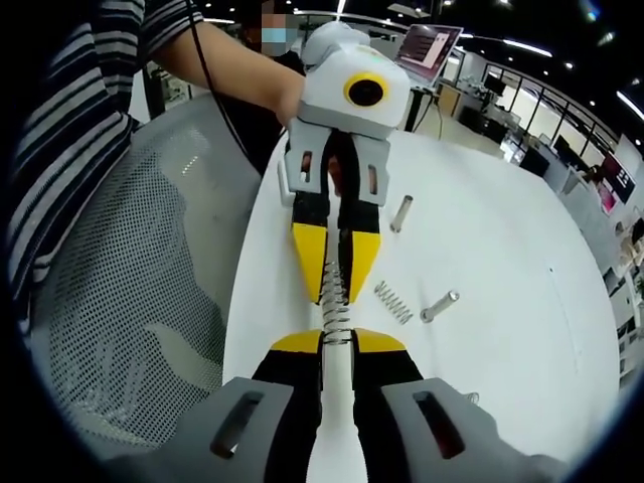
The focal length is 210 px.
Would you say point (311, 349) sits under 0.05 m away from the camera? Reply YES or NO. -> NO.
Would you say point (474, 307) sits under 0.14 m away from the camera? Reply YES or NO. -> NO.
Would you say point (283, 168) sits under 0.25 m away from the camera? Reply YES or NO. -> YES.
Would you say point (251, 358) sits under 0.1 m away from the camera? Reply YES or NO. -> NO.
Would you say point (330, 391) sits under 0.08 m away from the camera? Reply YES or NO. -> NO.
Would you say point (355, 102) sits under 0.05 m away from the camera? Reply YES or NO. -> NO.
